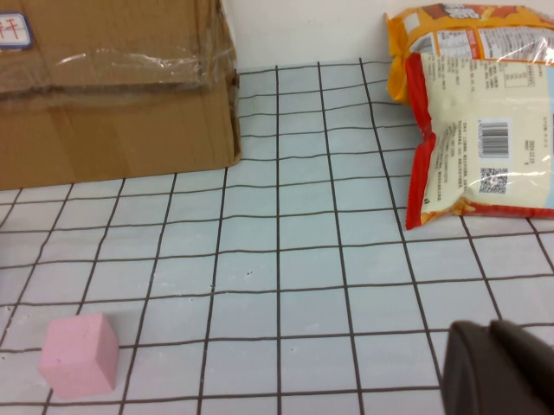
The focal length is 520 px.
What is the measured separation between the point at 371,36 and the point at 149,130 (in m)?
0.292

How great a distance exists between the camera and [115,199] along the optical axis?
18.67 inches

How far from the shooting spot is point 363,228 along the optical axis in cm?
42.6

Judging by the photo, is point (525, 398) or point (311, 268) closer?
point (525, 398)

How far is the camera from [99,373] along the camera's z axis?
12.77 inches

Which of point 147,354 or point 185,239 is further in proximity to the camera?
point 185,239

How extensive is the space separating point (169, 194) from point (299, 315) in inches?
7.02

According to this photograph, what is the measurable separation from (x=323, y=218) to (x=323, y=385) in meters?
0.150

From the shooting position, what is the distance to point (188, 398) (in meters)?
0.330

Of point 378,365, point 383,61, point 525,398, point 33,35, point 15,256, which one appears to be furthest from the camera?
point 383,61

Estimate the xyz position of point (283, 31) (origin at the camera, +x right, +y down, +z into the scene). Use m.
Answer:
(0.009, -0.211, 0.593)

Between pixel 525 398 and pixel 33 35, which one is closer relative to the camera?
pixel 525 398

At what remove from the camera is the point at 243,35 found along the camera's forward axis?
0.597 metres

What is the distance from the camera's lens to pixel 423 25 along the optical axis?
516 millimetres

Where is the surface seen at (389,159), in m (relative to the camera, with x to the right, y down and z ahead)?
(0.105, -0.055, 0.487)

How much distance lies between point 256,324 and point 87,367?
4.39 inches

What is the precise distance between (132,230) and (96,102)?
0.108 metres

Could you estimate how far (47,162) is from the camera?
0.474 m

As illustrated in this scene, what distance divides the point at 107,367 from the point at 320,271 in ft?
0.533

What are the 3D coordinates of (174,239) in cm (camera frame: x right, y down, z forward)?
(-8.3, 1.7, 43.1)

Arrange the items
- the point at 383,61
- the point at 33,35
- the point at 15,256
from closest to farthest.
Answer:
1. the point at 33,35
2. the point at 15,256
3. the point at 383,61

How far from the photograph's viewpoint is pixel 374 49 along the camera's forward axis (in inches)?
23.95

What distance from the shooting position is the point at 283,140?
0.520 meters
